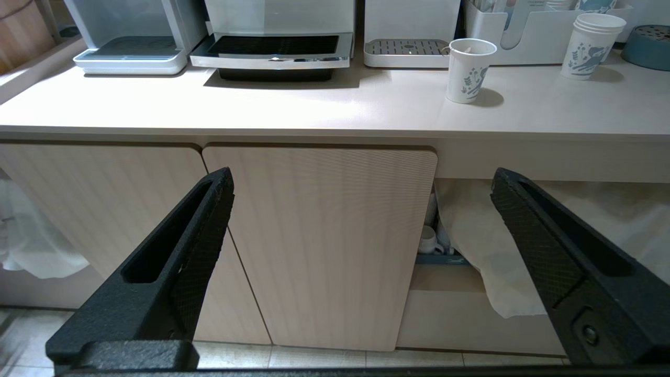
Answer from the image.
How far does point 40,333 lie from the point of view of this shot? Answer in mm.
1262 millimetres.

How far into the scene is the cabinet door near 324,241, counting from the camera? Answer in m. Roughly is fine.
0.74 metres.

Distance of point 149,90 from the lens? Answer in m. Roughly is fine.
0.68 metres.

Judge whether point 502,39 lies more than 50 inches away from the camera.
No.

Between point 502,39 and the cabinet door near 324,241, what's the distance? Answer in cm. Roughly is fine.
54 centimetres.

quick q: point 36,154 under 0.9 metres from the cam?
Yes.

